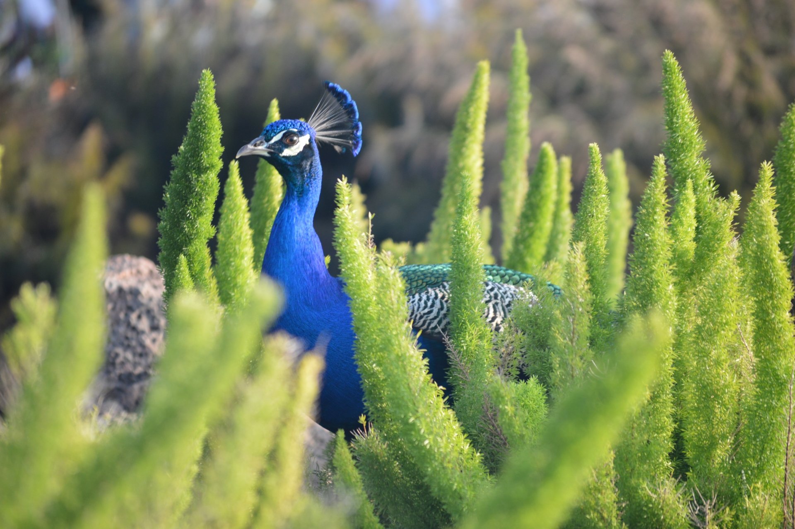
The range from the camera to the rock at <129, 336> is 4.5 ft.
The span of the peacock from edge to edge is 0.9 ft.
